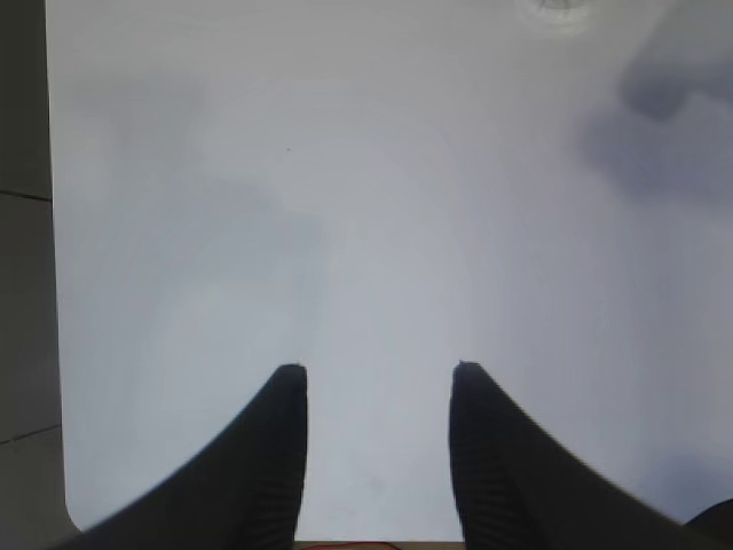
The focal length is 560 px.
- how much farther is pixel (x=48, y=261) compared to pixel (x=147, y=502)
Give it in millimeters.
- 356 millimeters farther.
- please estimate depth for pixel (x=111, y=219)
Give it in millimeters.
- It's 417 millimeters away.
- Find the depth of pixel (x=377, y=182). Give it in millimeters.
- The camera is 372 millimeters from pixel (x=377, y=182).
